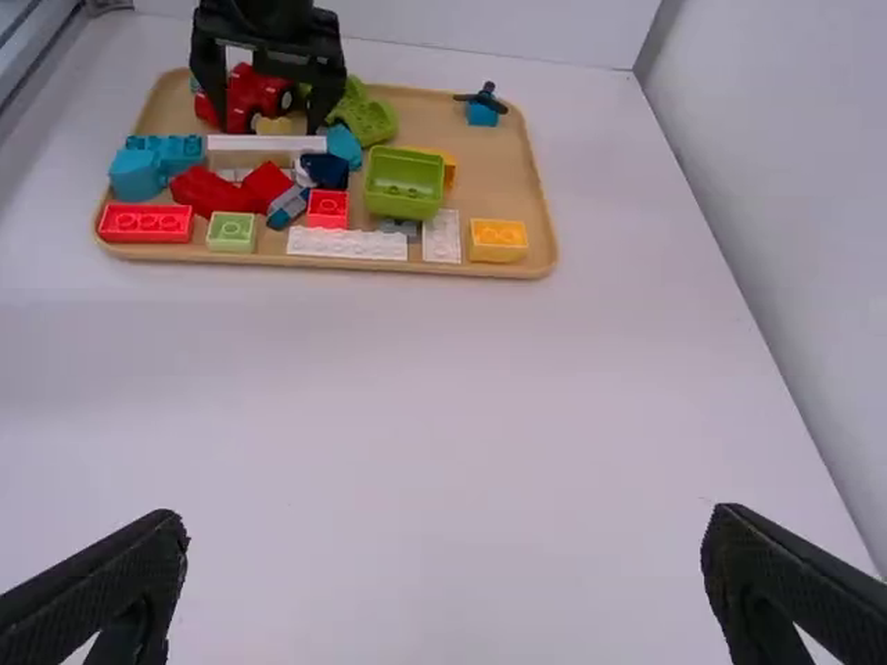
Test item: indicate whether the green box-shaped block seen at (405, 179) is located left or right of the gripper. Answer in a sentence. The side of the gripper that the green box-shaped block seen at (405, 179) is on is the left.
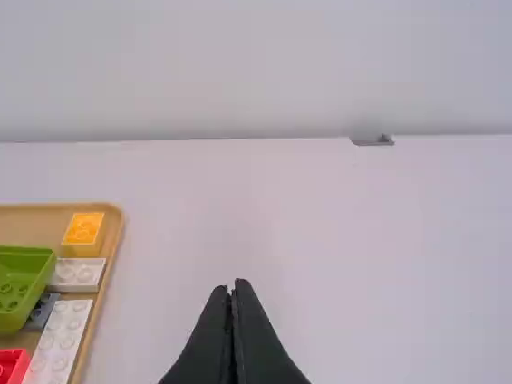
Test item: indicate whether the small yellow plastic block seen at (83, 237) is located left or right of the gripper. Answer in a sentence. The side of the gripper that the small yellow plastic block seen at (83, 237) is on is the left.
